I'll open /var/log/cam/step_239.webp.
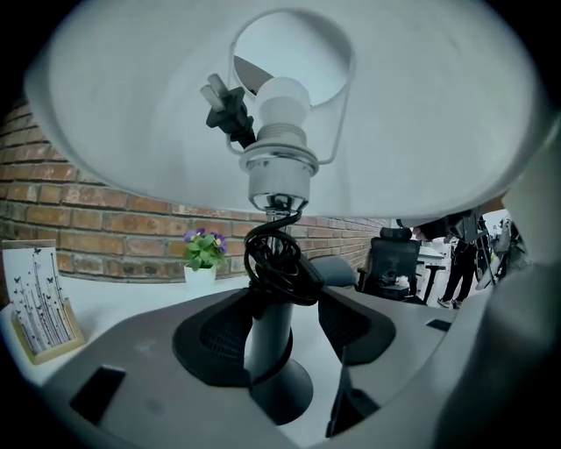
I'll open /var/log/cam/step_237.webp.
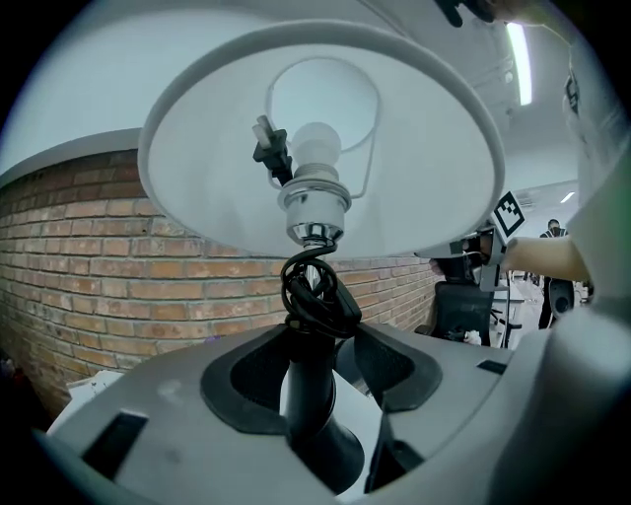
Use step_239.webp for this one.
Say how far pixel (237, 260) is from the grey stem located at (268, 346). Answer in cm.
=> approx 36.3 cm
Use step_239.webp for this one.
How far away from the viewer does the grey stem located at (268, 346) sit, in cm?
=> That's 8.0 cm.
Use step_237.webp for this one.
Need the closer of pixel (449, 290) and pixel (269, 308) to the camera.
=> That would be pixel (269, 308).
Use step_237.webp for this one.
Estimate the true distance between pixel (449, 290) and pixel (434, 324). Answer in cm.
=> It's about 32.2 cm.
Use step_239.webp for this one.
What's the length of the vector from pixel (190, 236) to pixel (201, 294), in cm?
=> Roughly 14.7 cm in a straight line.
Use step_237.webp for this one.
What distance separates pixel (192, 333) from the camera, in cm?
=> Estimated at 32.2 cm.
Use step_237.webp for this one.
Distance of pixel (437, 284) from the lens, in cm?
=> Roughly 114.6 cm from the viewpoint.
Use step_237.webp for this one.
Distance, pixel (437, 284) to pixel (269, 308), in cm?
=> About 144.2 cm apart.
